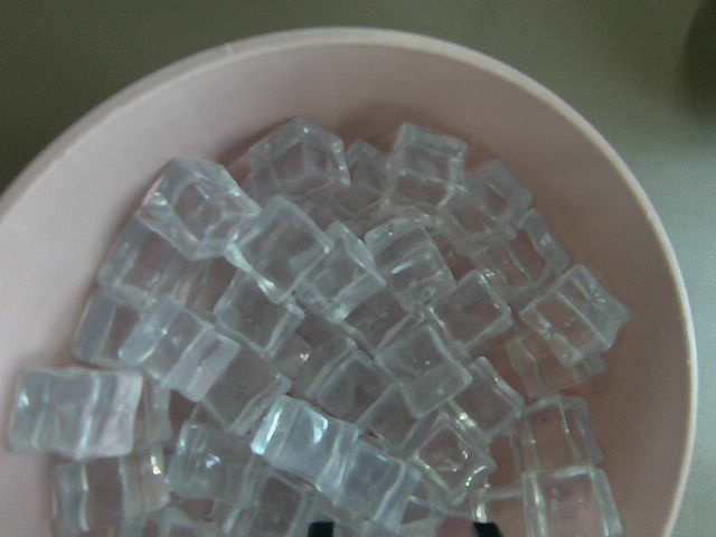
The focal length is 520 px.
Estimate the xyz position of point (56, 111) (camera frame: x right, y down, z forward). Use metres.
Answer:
(-0.111, -0.057, 0.189)

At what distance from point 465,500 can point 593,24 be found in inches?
9.06

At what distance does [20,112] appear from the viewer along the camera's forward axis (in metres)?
0.185

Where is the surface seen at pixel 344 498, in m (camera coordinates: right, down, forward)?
(-0.005, 0.074, 0.165)

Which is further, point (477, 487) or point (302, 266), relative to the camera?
point (477, 487)

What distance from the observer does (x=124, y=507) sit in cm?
15.4

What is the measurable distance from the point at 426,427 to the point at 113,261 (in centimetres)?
11.5

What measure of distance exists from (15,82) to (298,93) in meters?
0.118

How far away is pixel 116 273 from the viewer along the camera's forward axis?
0.510 feet

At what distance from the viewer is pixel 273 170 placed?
0.161m

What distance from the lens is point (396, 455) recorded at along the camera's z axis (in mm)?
177

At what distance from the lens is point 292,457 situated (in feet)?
0.530

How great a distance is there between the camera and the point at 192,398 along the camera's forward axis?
0.528ft

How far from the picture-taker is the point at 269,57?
11.3 cm

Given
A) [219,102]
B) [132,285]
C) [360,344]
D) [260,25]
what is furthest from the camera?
[260,25]

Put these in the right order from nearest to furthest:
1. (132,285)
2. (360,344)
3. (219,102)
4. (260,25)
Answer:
(219,102) → (132,285) → (360,344) → (260,25)

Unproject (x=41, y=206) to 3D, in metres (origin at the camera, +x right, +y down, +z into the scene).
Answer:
(-0.066, -0.013, 0.107)

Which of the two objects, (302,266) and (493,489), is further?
(493,489)

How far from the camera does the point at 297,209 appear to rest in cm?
15.7

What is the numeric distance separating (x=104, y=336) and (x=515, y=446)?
143 mm

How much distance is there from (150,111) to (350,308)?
0.088 metres

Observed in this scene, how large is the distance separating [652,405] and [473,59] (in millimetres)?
122
